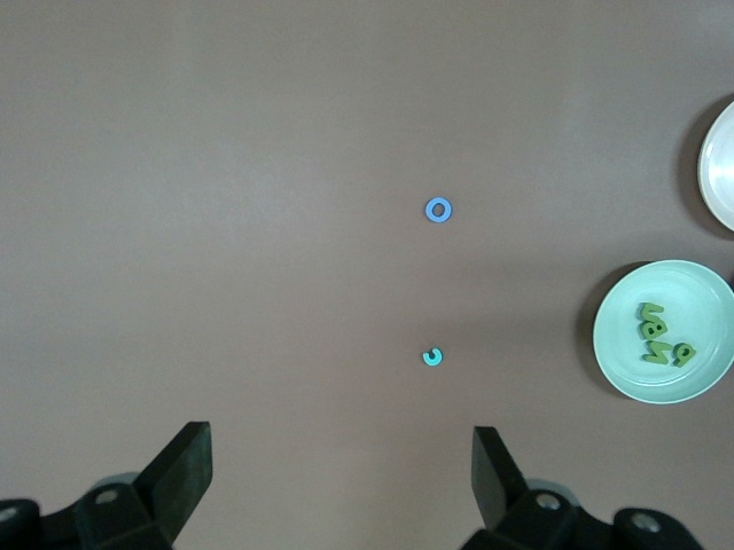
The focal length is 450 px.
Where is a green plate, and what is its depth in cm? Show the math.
Position in the image: (696, 298)
Edges: (663, 261), (663, 402)
Span in pixels = 402 − 261 = 141 px
True span ≈ 19.5 cm
Distance from the camera = focal length × true span ÷ span in pixels = 450 × 19.5 ÷ 141 = 62.2 cm
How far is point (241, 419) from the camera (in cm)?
64.0
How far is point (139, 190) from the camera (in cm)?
60.1
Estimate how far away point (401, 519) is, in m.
0.656
